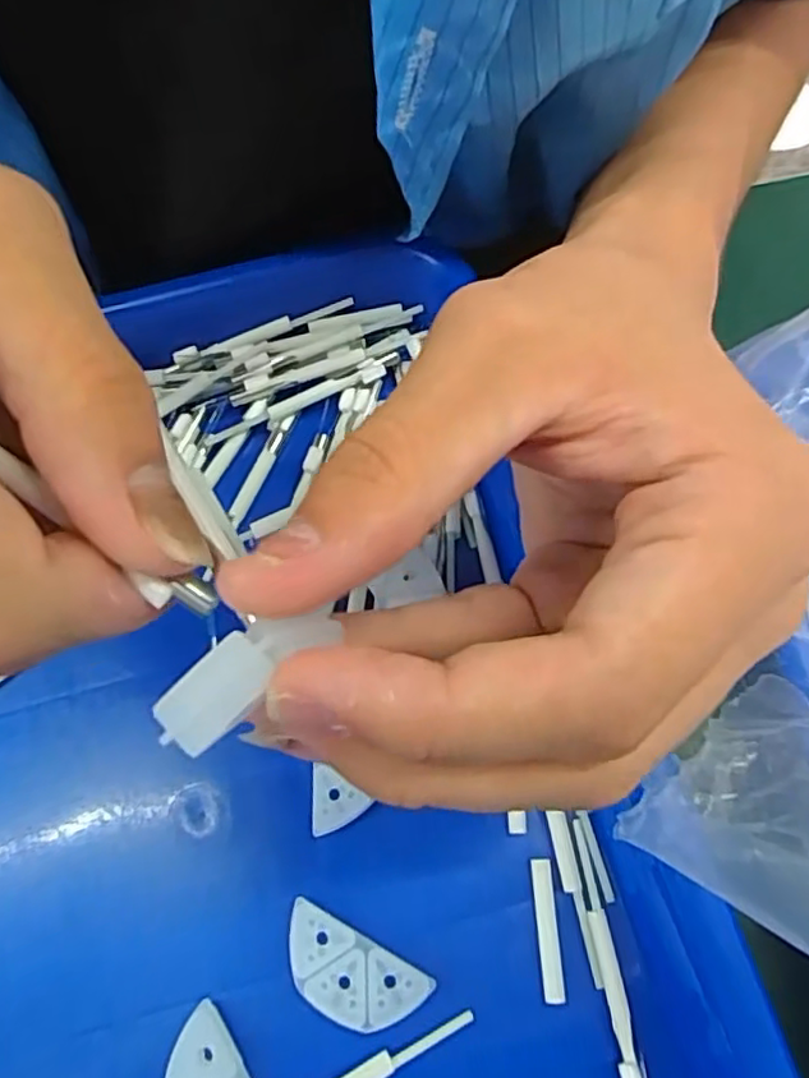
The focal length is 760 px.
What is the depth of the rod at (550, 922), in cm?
19.7
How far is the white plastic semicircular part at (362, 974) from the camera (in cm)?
19.3
